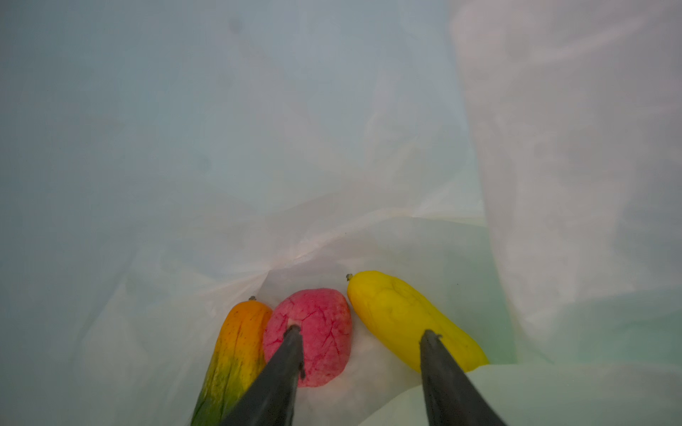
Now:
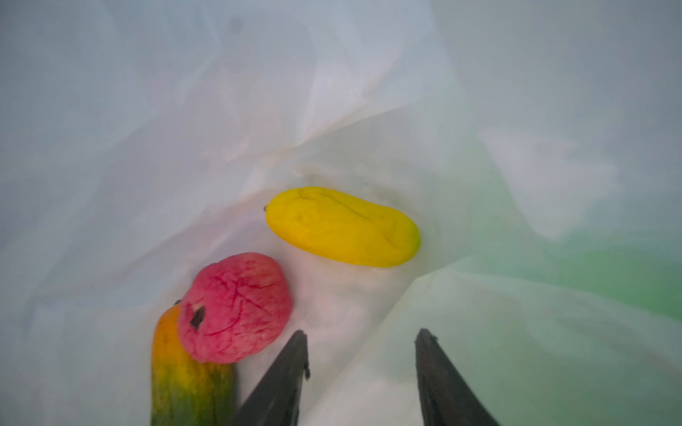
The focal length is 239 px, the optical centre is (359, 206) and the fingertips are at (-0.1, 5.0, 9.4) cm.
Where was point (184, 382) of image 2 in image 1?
[245, 384]
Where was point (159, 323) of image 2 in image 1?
[234, 311]
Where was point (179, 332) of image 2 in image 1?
[265, 335]
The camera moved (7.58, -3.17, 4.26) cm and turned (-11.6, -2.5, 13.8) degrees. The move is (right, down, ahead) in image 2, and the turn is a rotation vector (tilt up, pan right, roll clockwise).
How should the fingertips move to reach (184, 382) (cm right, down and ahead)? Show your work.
Same point in image 1: (245, 384)
Lens distortion: small
Corrected for the turn = (245, 384) rotated by (11.6, 2.5, -13.8) degrees = (304, 333)
Disparity in x = 304 - 184 = 120 px
Pixels from centre = 304 - 359 = -55 px
Depth = (focal length * move right - pixels from centre * move ahead) / disparity = (239 * 7.58 - (-55) * 4.26) / 120 = (1811.62 - (-234.3)) / 120 = 2045.92 / 120 = 17.0 cm
Right of the camera ≈ -12.6 cm
Down from the camera ≈ 11.8 cm
From the fingertips = (right, down, depth) - fingertips = (-12.6, 11.8, 17.0) - (-0.1, 5.0, 9.4) = (-12.5, 6.8, 7.6) cm
Between the fingers? no
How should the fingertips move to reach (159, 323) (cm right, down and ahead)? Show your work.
Same point in image 1: (234, 311)
Lens distortion: small
Corrected for the turn = (234, 311) rotated by (11.6, 2.5, -13.8) degrees = (276, 279)
Disparity in x = 276 - 159 = 117 px
Pixels from centre = 276 - 359 = -83 px
Depth = (focal length * move right - pixels from centre * move ahead) / disparity = (239 * 7.58 - (-83) * 4.26) / 117 = (1811.62 - (-353.58)) / 117 = 2165.2 / 117 = 18.5 cm
Right of the camera ≈ -15.7 cm
Down from the camera ≈ 8.6 cm
From the fingertips = (right, down, depth) - fingertips = (-15.7, 8.6, 18.5) - (-0.1, 5.0, 9.4) = (-15.6, 3.6, 9.1) cm
Between the fingers? no
